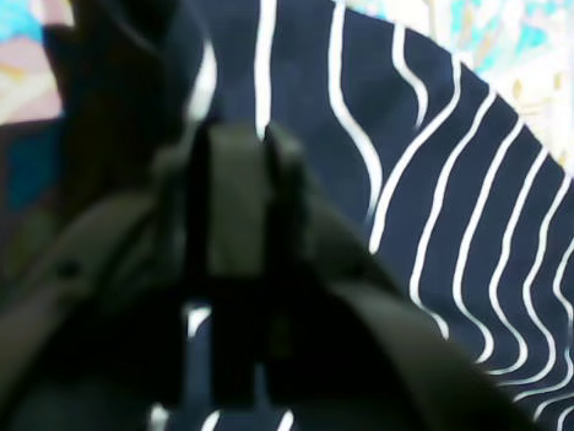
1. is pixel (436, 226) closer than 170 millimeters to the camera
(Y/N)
N
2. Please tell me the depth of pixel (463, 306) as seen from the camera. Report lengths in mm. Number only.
243
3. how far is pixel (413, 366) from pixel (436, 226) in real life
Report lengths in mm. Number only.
156
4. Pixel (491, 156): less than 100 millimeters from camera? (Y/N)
N
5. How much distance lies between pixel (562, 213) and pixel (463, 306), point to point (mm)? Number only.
78
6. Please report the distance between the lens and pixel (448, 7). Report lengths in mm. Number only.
230
